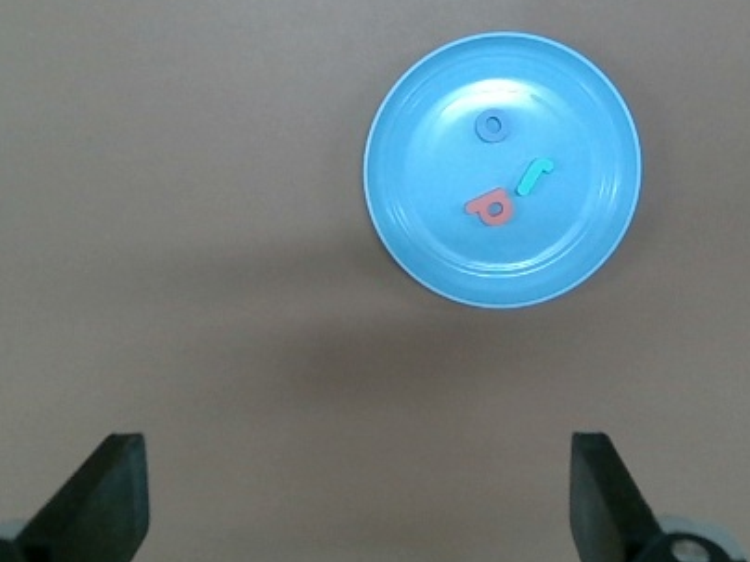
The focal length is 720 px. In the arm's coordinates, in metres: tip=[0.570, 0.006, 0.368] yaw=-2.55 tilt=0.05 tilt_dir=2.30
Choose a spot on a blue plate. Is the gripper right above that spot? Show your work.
Blue plate: pixel (502, 154)
Spot straight below the gripper: (389, 196)
Error right in the image ~ 0.082 m
Error up in the image ~ 0.028 m
Image right, in the arm's axes = (cos(yaw), sin(yaw)) = (cos(-2.55), sin(-2.55)) = (-0.830, -0.558)
Image up, in the arm's axes = (-sin(yaw), cos(yaw)) = (0.558, -0.830)
Move = error right * image right + error up * image up = 0.082 * (-0.830, -0.558) + 0.028 * (0.558, -0.830) = (-0.052, -0.069) m
Goal = tip + move = (0.570, 0.006) + (-0.052, -0.069) = (0.518, -0.063) m
Length of the move = sqrt((-0.052)**2 + (-0.069)**2) = 0.086 m
Lined up (within 0.02 m)? 0.086 >= 0.02, so no
